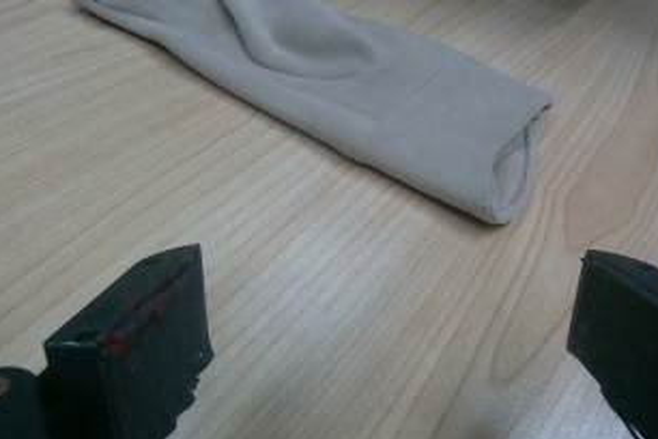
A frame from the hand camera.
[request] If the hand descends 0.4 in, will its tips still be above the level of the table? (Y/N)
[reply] Y
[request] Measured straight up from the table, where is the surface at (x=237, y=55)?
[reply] about 0.0 in
